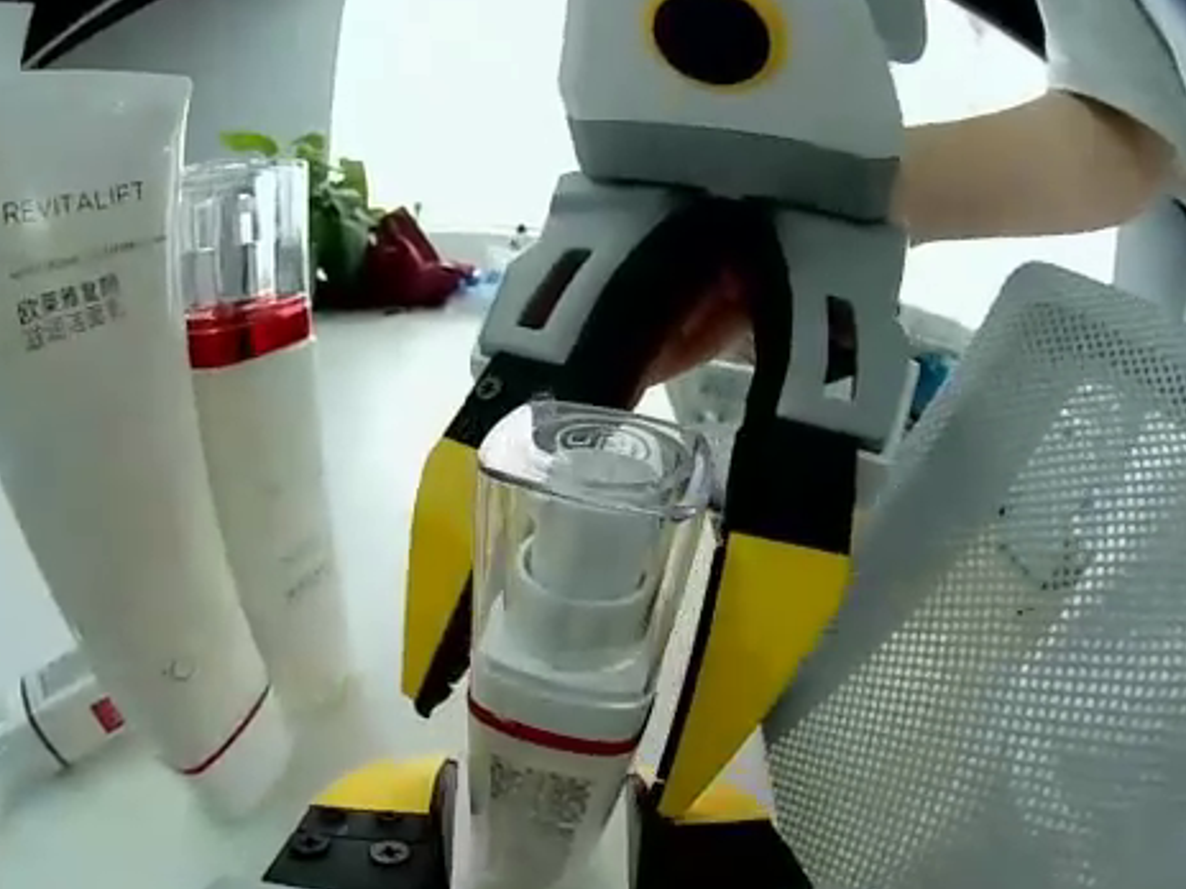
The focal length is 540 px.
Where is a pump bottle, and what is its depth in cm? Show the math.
Location: (558, 657)
Edges: (472, 643), (661, 655)
Span in the image = √((661 − 472)² + (655 − 643)²) = 189 px
Real span ≈ 2.6 cm
Depth = focal length × real span / span in the image = 540 × 2.6 / 189 = 7.4 cm
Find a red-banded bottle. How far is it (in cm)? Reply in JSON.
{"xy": [261, 427], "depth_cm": 11.7}
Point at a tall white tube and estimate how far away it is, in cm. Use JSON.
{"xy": [103, 402], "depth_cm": 7.3}
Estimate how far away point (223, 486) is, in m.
0.113
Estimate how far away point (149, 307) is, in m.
0.079
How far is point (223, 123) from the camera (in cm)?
172.4
